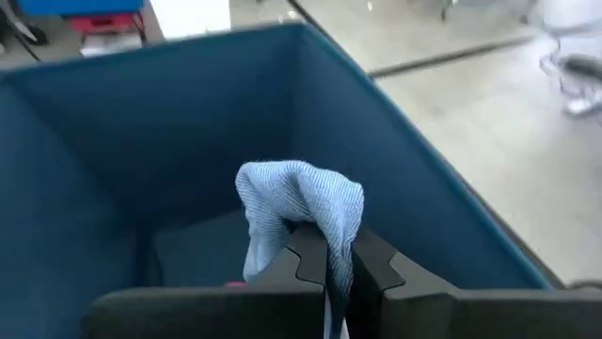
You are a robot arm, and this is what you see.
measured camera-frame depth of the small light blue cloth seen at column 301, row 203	9.8 centimetres
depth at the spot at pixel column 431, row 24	236.4 centimetres
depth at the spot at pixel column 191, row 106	30.5 centimetres
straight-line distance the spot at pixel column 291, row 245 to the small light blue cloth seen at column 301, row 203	2.3 centimetres
